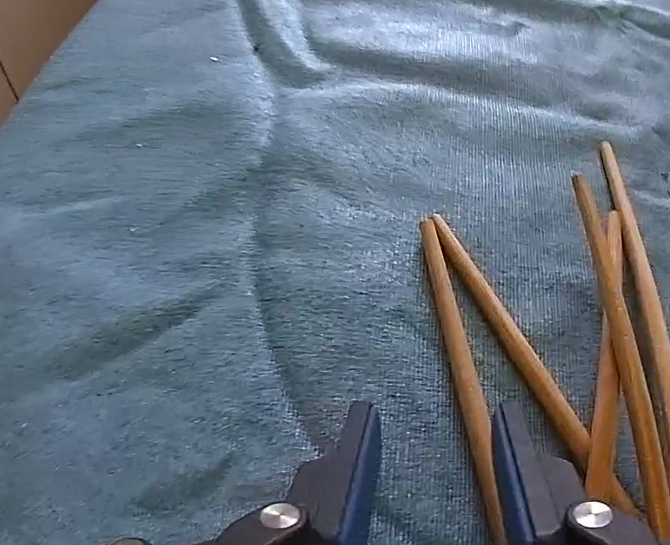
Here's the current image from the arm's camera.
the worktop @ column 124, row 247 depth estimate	6.6 inches.
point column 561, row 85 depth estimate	8.3 inches.
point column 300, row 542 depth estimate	3.0 inches.
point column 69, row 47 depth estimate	9.0 inches.
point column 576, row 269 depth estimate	6.4 inches.
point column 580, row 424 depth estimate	5.2 inches.
